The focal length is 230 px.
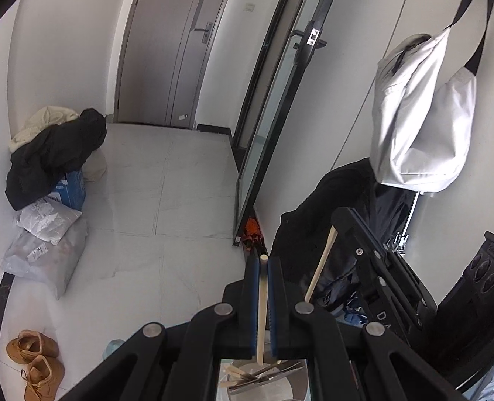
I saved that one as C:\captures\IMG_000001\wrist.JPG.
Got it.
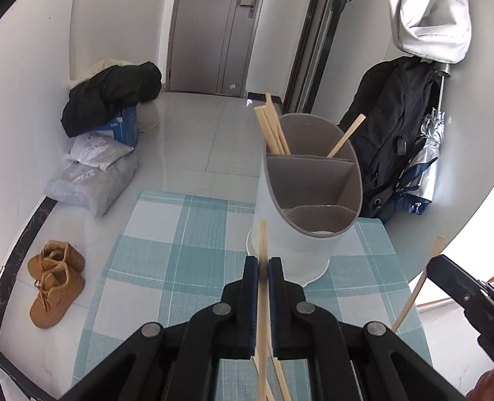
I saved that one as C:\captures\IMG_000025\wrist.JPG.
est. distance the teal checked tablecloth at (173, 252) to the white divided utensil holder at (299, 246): 0.16 m
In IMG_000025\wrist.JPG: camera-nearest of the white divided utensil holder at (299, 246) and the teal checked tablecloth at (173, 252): the white divided utensil holder
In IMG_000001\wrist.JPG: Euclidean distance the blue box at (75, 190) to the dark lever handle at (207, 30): 1.69 m
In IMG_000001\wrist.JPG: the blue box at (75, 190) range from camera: 0.89 m
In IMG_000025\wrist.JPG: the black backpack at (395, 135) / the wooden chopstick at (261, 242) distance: 0.38 m
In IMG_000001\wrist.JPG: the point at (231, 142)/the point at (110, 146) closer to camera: the point at (110, 146)
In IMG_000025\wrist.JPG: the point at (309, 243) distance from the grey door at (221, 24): 2.33 m
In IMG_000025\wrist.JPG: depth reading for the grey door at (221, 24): 1.71 m
